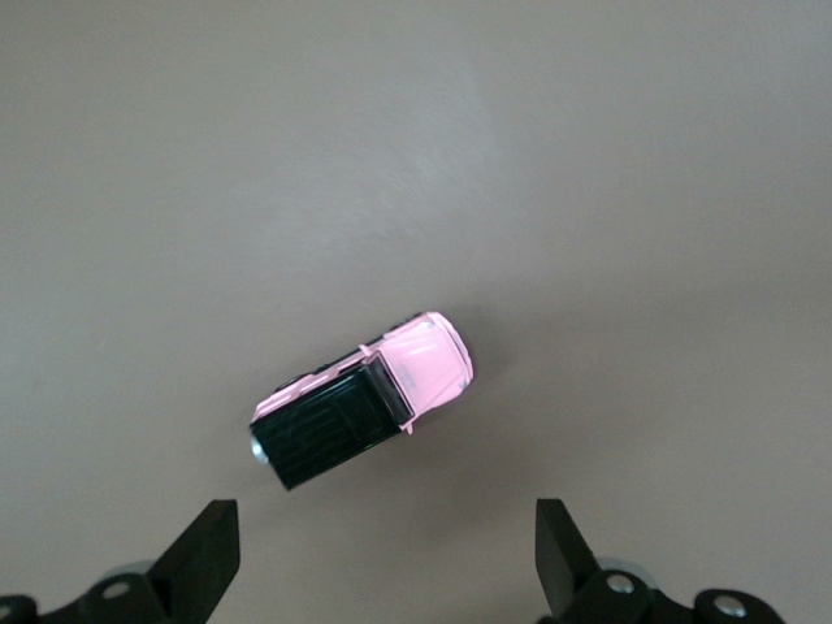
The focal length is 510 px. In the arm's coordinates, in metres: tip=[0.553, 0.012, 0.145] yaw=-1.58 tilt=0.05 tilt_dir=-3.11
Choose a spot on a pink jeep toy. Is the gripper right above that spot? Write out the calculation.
Pink jeep toy: pixel (364, 402)
Spot straight below the gripper: (400, 404)
Offset right in the image: about -0.018 m
Offset up in the image: about 0.005 m
Image right, in the arm's axes = (cos(yaw), sin(yaw)) = (cos(-1.58), sin(-1.58)) = (-0.009, -1.000)
Image up, in the arm's axes = (-sin(yaw), cos(yaw)) = (1.000, -0.009)
Move = offset right * image right + offset up * image up = -0.018 * (-0.009, -1.000) + 0.005 * (1.000, -0.009) = (0.005, 0.018) m
Goal = tip + move = (0.553, 0.012) + (0.005, 0.018) = (0.558, 0.030) m
Length of the move = sqrt(0.005^2 + 0.018^2) = 0.019 m
Lined up (within 0.02 m)? 0.019 < 0.02, so yes
